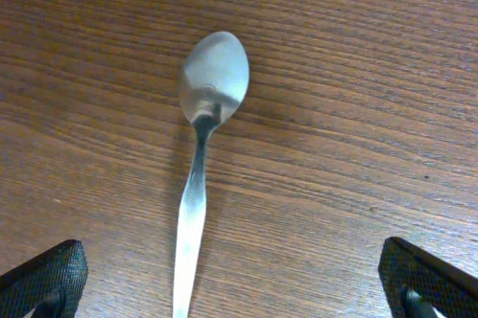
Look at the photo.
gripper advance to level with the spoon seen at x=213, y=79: 52 millimeters
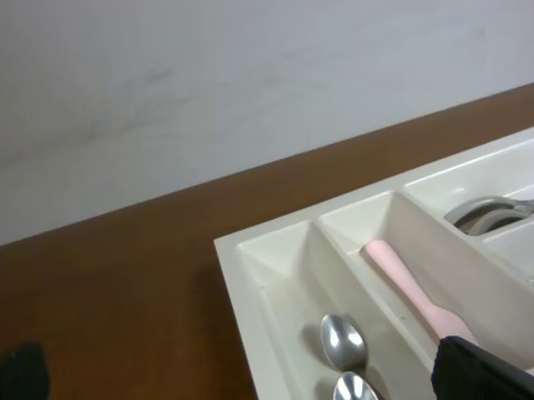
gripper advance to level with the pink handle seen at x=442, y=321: 158 millimeters
